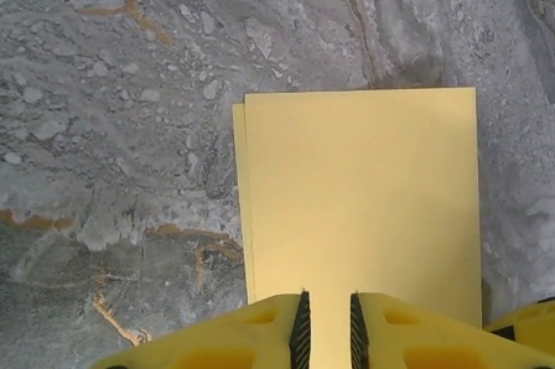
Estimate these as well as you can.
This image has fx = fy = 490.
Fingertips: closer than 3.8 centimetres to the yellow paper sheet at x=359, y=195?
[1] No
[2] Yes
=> 1
